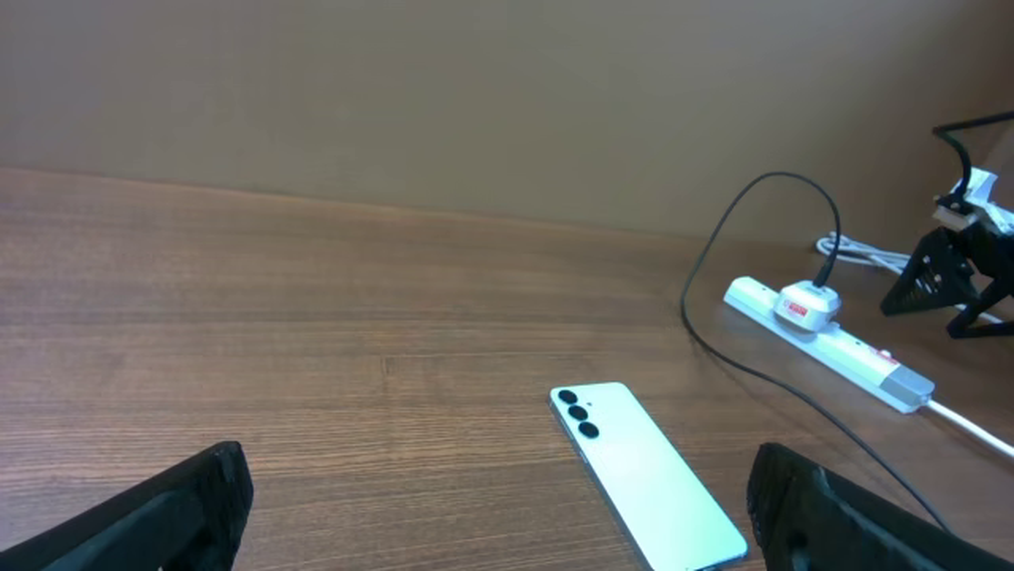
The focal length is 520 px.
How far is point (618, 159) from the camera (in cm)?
66.5
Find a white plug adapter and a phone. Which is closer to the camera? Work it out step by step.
White plug adapter: at (808, 303), depth ≈ 51.5 cm
Phone: at (685, 533), depth ≈ 29.5 cm
Comparison: 29.5 < 51.5
Answer: phone
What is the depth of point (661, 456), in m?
0.345
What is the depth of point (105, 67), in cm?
47.4
